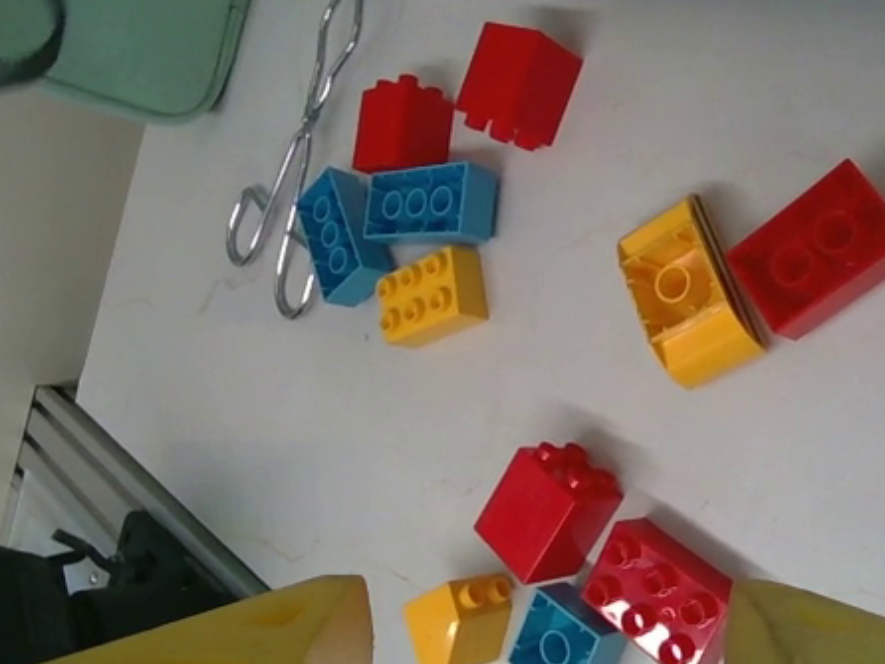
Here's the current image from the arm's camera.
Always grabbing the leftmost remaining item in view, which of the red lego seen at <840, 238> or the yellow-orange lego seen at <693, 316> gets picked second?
the red lego
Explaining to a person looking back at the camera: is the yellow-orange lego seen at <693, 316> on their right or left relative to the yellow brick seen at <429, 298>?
left
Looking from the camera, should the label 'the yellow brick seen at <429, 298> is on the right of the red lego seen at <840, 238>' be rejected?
yes
